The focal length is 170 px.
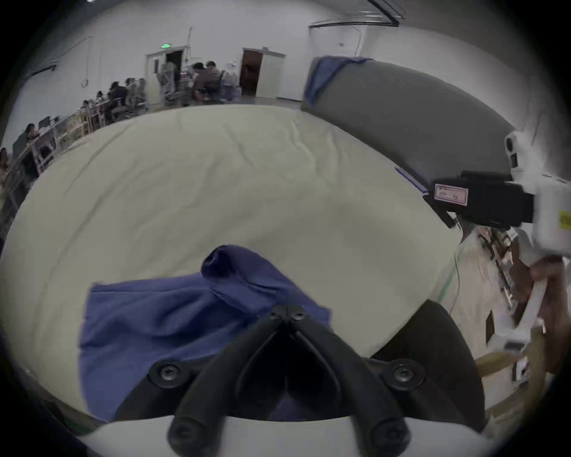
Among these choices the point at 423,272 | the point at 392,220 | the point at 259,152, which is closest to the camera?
the point at 423,272

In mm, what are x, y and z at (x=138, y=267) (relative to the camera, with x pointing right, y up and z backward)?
(-186, -49, -158)

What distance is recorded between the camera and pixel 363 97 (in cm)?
67.9

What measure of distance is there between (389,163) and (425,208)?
303mm

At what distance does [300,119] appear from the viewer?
85.0cm

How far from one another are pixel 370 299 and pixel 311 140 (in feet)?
1.895

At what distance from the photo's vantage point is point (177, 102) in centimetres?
241.9

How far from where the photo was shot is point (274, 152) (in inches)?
17.19

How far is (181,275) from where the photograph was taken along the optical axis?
0.168 meters

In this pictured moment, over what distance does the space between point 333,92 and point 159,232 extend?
119.2cm

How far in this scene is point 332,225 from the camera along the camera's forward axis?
0.916ft

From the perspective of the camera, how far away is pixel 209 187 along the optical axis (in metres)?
0.285

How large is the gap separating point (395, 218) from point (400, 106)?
0.643 meters

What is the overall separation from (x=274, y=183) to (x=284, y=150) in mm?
190

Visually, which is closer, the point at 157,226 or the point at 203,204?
the point at 157,226

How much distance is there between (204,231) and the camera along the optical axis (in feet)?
0.723

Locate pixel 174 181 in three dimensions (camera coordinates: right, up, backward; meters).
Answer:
(-0.221, 0.095, -0.280)

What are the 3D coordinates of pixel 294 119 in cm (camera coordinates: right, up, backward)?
(4.9, 61.2, -82.0)

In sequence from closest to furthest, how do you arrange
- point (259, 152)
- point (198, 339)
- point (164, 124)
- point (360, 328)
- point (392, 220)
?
point (198, 339), point (360, 328), point (392, 220), point (259, 152), point (164, 124)

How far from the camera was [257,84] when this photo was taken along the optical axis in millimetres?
5024

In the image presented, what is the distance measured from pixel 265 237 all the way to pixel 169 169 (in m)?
0.280

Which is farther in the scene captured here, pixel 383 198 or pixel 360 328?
pixel 383 198

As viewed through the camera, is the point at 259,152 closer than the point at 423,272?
No
